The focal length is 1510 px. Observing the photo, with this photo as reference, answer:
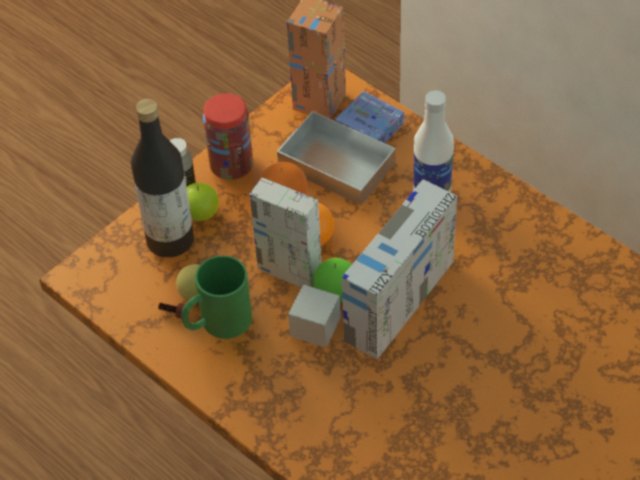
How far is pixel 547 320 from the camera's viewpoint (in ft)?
7.424

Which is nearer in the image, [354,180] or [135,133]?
[354,180]

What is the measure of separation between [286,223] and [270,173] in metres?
0.185

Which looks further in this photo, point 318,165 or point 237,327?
point 318,165

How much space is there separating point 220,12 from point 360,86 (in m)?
1.565

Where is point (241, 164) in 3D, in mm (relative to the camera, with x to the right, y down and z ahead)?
(-126, -121, 2430)

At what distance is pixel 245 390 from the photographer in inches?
86.75

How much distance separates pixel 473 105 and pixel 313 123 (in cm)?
40.5

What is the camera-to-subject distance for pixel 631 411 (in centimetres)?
215.9

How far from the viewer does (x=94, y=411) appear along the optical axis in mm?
3291

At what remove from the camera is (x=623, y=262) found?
2.326 metres

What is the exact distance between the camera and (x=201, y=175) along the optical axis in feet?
8.092

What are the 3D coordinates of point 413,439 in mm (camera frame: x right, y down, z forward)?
(132, 282, 2143)

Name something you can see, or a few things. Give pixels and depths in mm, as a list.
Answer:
- bottle (434, 145): 2284 mm
- jar (228, 136): 2370 mm

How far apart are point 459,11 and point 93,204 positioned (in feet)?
4.338

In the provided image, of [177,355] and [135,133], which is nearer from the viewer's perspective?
[177,355]

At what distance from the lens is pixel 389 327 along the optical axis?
2.212 m

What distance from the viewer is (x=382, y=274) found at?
6.979 ft
